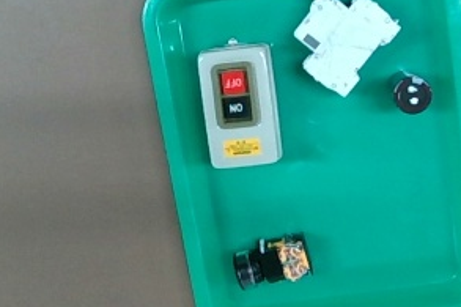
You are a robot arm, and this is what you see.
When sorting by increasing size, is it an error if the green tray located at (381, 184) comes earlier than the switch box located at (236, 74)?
Yes
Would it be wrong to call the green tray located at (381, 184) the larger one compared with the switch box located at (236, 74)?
No
